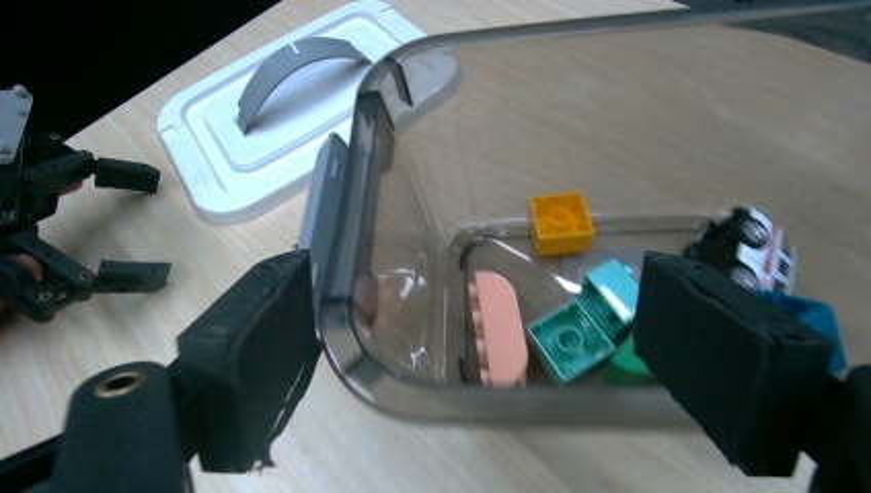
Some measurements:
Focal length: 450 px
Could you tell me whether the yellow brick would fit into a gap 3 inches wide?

yes

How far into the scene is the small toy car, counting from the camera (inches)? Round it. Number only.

9

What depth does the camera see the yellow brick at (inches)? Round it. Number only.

10

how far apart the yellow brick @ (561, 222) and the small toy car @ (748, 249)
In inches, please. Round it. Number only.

4

